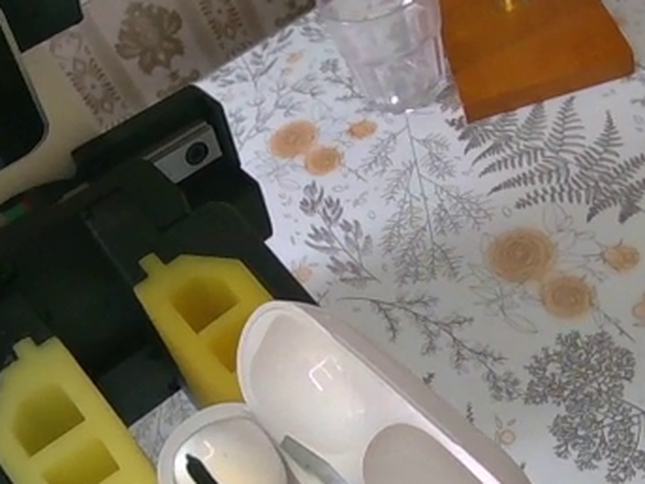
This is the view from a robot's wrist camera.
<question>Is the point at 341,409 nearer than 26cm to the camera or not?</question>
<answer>yes</answer>
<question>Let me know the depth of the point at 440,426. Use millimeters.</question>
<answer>It's roughly 97mm from the lens.</answer>
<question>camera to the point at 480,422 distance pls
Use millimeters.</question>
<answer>The depth is 375mm.</answer>
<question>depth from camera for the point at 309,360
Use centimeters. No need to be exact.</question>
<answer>Depth: 12cm.</answer>
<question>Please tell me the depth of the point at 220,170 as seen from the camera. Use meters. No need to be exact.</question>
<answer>It's roughly 0.18m from the lens.</answer>
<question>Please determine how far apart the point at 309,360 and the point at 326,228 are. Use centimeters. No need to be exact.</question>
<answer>Best guess: 39cm.</answer>
